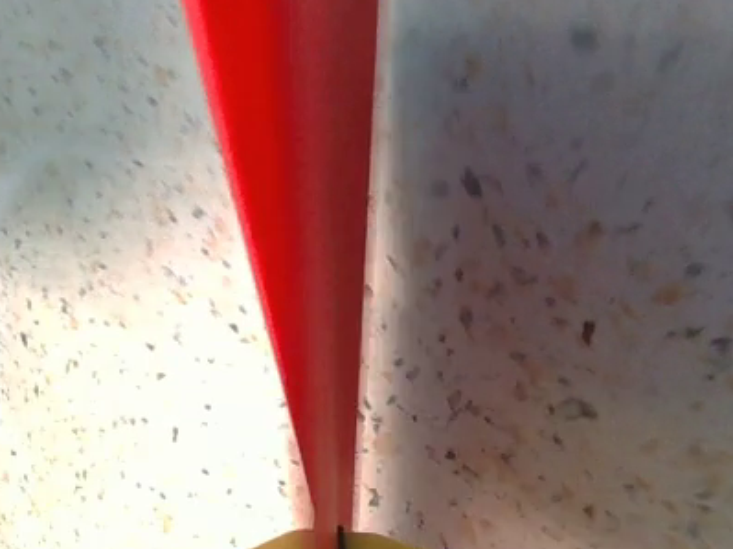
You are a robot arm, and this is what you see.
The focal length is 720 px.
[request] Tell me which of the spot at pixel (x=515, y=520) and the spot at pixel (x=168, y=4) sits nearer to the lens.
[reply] The spot at pixel (x=515, y=520)
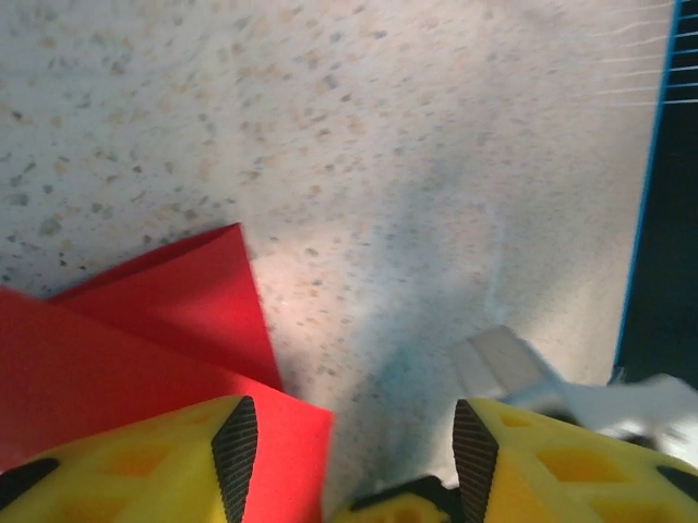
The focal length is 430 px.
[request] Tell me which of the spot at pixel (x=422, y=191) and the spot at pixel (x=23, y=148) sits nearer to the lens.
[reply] The spot at pixel (x=23, y=148)
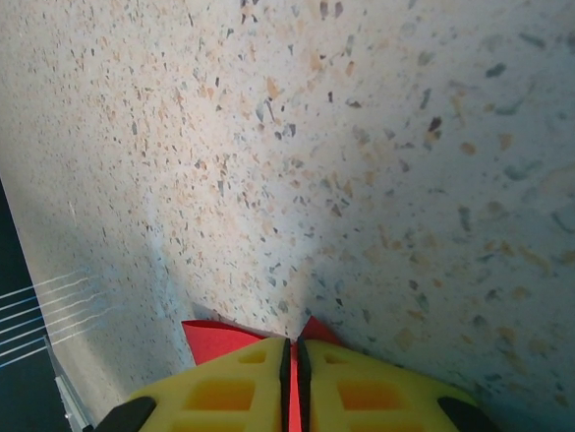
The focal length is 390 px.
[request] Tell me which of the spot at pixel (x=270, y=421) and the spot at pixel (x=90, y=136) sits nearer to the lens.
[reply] The spot at pixel (x=270, y=421)
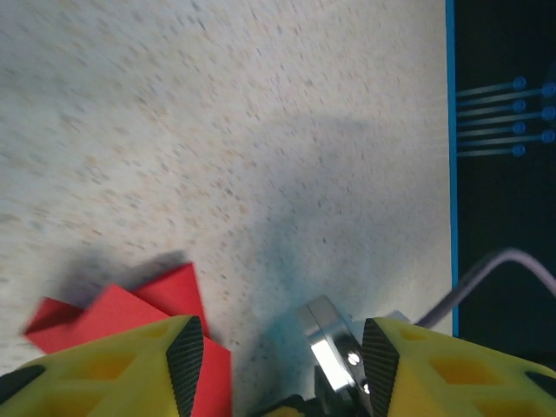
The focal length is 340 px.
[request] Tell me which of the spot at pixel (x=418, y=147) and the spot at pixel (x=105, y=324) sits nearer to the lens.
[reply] The spot at pixel (x=105, y=324)
